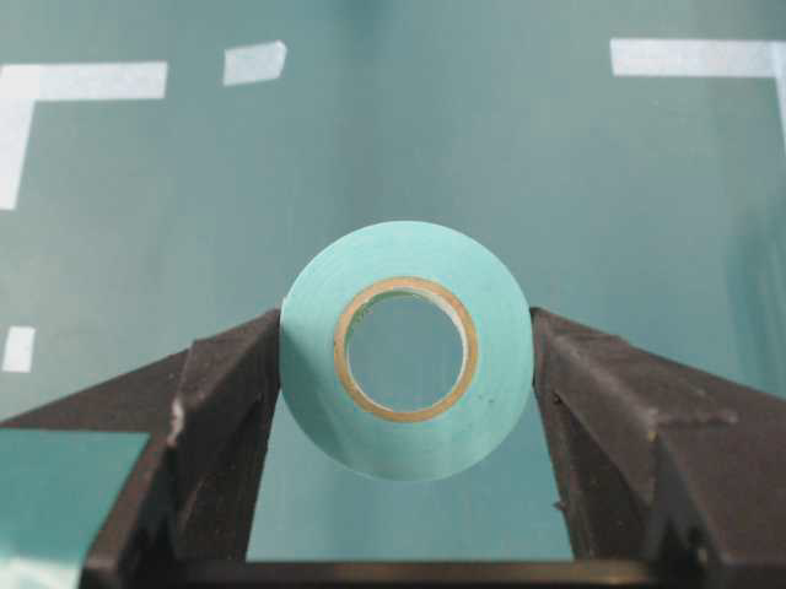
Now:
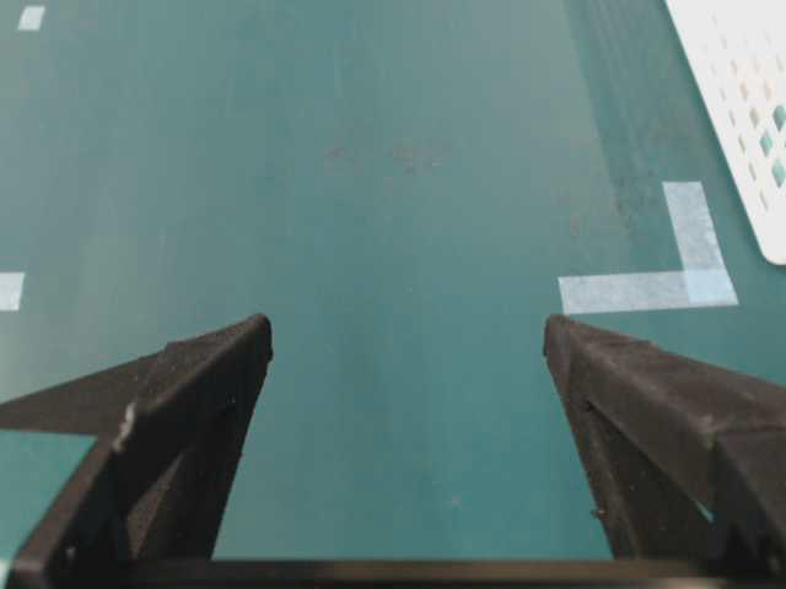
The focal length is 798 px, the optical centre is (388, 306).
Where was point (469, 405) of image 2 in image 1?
out of view
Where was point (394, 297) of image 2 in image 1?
out of view
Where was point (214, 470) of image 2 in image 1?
on the gripper
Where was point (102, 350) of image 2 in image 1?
out of view
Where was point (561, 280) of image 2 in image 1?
out of view
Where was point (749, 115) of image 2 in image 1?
out of view
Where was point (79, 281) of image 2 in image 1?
out of view
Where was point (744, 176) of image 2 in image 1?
out of view
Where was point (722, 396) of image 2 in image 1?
on the gripper
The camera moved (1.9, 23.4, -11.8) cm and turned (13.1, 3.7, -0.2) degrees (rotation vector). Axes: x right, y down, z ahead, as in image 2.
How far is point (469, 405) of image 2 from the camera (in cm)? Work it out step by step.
Same point in image 1: out of view, so can't triangulate
Estimated depth ≈ 30.3 cm
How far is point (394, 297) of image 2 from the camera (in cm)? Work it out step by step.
Same point in image 1: out of view, so can't triangulate
Estimated depth ≈ 32.7 cm
